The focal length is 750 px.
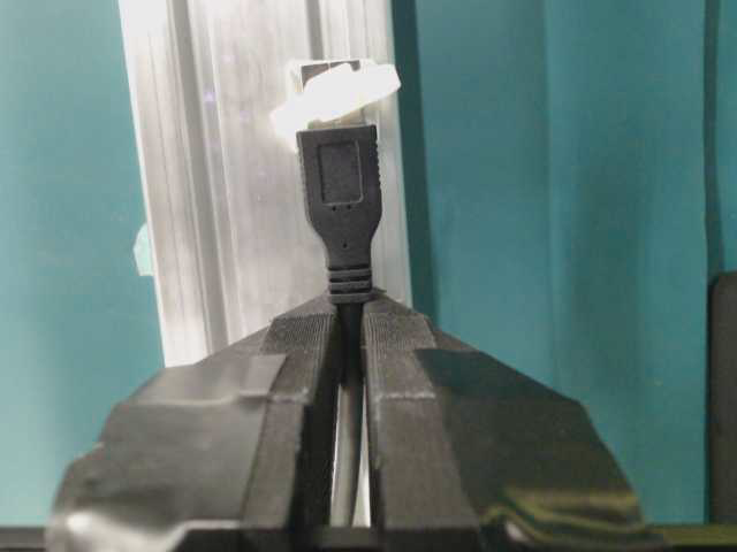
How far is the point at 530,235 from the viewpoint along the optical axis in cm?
20.0

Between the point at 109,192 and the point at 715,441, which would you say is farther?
the point at 715,441

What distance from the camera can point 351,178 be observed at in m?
0.14

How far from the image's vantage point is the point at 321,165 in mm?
141

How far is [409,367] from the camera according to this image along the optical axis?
9.4cm

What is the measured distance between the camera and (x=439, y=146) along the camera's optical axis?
7.62 inches

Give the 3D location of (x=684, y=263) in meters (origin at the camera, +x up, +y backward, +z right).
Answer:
(0.006, -0.204, 0.087)

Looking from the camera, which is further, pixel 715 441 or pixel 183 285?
pixel 715 441

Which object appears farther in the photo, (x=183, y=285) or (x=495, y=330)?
(x=495, y=330)

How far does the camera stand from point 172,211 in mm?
174

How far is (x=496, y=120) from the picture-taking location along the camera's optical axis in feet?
0.63

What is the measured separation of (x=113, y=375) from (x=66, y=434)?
0.02 meters

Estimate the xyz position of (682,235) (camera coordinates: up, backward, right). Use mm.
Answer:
(14, -202, 86)

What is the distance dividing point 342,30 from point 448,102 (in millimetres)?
36

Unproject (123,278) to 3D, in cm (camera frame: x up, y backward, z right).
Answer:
(0.2, -19.4, -6.2)

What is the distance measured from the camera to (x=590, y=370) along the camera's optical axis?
20.8 centimetres

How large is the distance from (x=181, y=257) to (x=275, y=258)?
0.072ft

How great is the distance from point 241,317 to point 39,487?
7.8 centimetres

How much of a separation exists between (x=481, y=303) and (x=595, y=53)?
2.78 inches

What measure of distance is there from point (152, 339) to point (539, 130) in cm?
11.5

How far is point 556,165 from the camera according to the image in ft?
0.64
